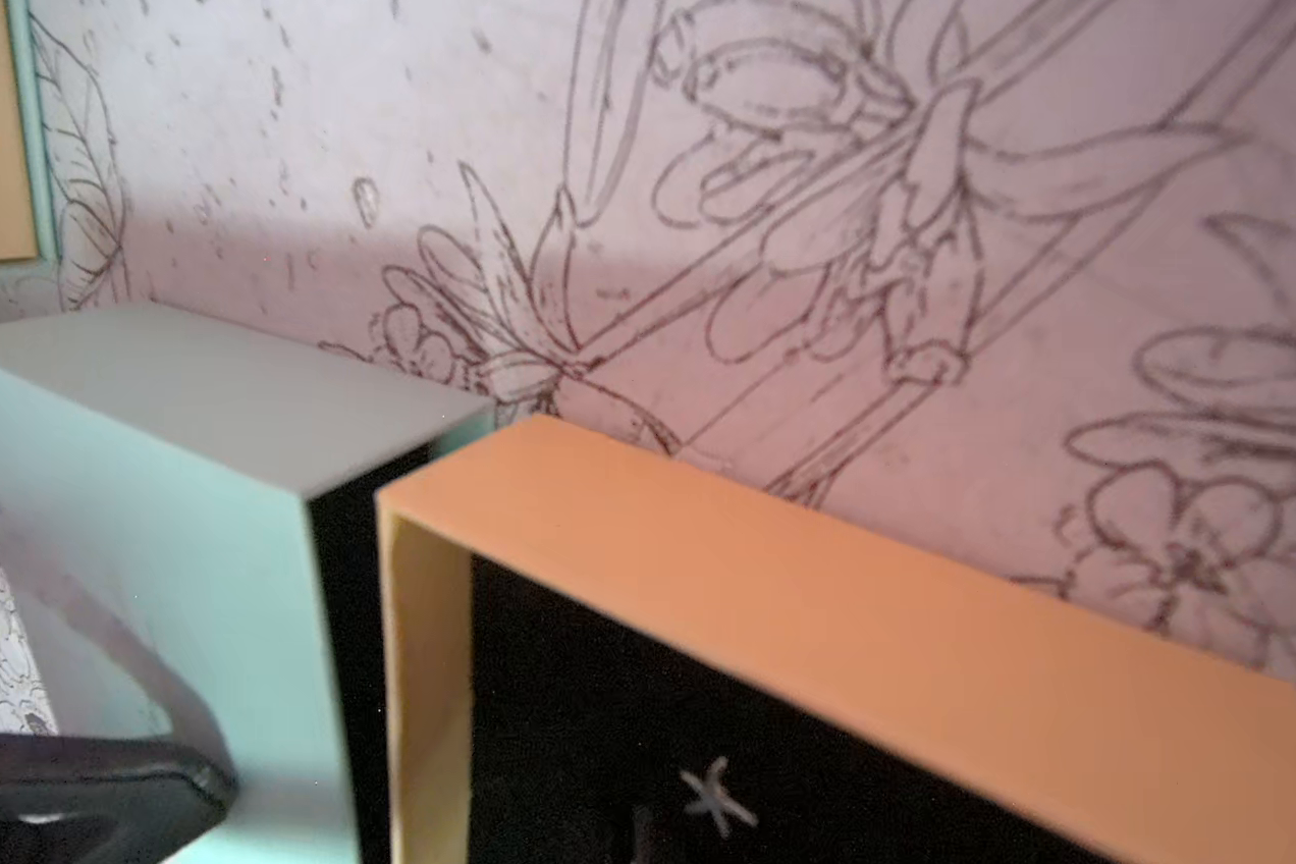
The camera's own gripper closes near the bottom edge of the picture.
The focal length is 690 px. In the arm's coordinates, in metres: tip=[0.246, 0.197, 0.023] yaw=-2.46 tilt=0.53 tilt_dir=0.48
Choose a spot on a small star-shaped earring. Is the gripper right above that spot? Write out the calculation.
Small star-shaped earring: pixel (715, 804)
Spot straight below the gripper: (680, 763)
Offset right in the image ≈ 0.014 m
Offset up in the image ≈ 0.017 m, ignoring height (the point only appears below the landing spot because of the viewpoint)
Image right, in the arm's axes = (cos(yaw), sin(yaw)) = (cos(-2.46), sin(-2.46)) = (-0.777, -0.630)
Image up, in the arm's axes = (-sin(yaw), cos(yaw)) = (0.630, -0.777)
Move = offset right · image right + offset up · image up = 0.014 · (-0.777, -0.630) + 0.017 · (0.630, -0.777) = (0.000, -0.022) m
New position = tip + move = (0.246, 0.197) + (0.000, -0.022) = (0.246, 0.175) m
Distance to move = √(0.000² + (-0.022)²) = 0.022 m
Lined up (within 0.02 m)? 0.022 ≥ 0.02, so no
